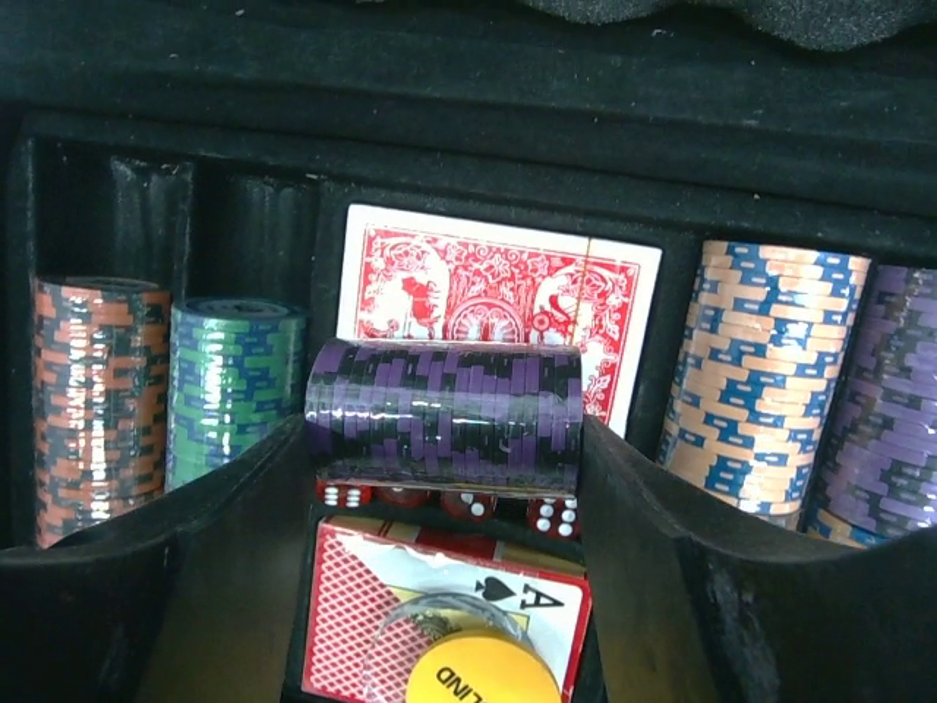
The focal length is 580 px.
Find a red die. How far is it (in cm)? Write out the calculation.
Location: (466, 506)
Edge pixels: (441, 503), (494, 509)
Apparent size = sqrt((494 - 441)^2 + (509 - 503)^2) = 53 px
Actual size ≈ 1.7 cm
Distance = focal length * actual size / apparent size = 580 * 1.7 / 53 = 18.6 cm
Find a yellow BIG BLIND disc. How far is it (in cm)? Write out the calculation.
Location: (470, 667)
Edge pixels: (415, 667), (546, 667)
Apparent size = 546 - 415 = 131 px
Actual size ≈ 4.0 cm
Distance = focal length * actual size / apparent size = 580 * 4.0 / 131 = 17.7 cm
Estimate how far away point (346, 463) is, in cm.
14.1
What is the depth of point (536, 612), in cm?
18.0
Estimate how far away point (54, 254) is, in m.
0.179
